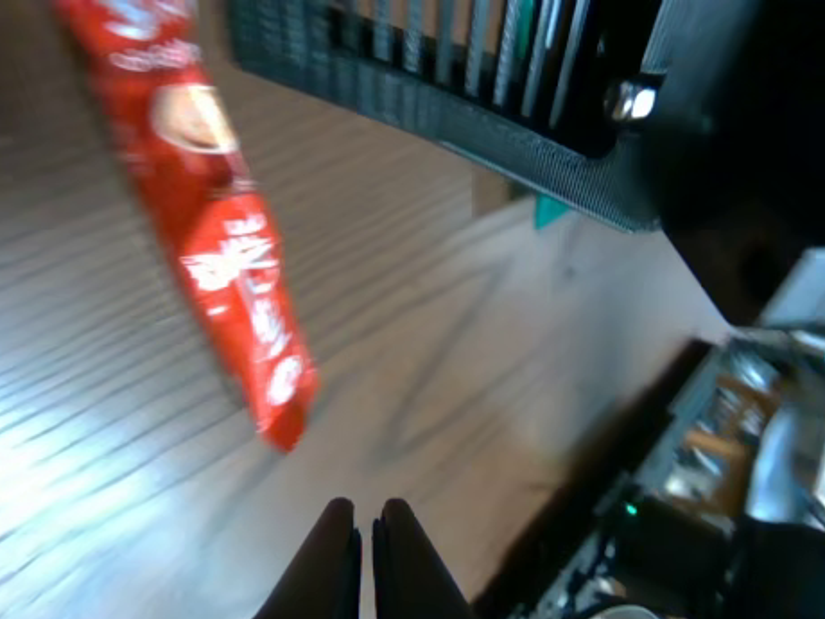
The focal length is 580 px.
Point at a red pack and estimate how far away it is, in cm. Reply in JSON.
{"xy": [174, 135], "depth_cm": 14.2}
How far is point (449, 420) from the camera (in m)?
0.274
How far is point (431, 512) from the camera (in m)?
0.286
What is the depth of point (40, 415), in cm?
14.3
